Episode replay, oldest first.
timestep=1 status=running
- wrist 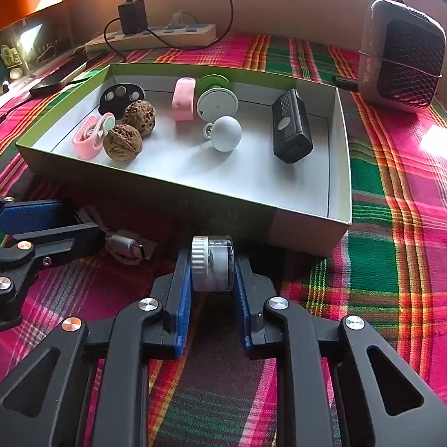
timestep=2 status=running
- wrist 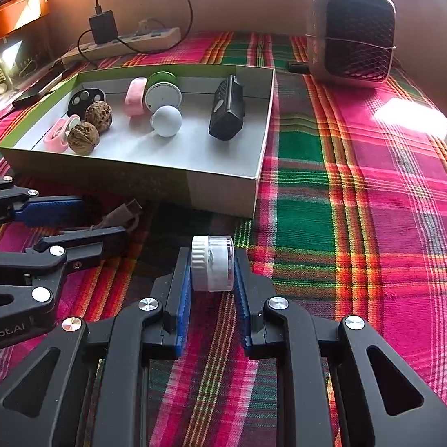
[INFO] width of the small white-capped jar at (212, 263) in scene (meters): 0.02
